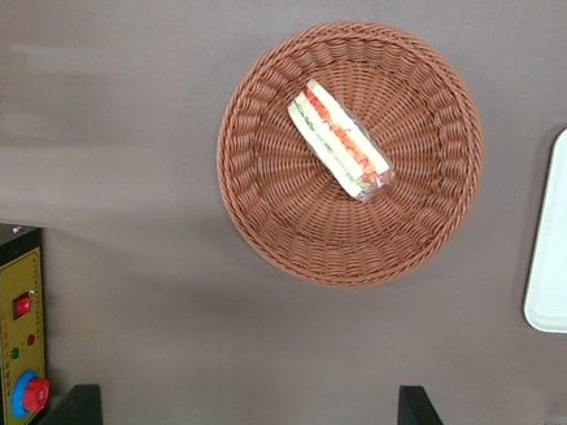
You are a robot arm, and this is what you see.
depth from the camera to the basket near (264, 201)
61.1 cm

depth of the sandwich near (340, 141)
51.1 cm

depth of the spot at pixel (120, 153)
62.8 cm

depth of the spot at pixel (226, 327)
66.9 cm

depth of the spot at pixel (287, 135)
59.6 cm

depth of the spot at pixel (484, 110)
59.0 cm

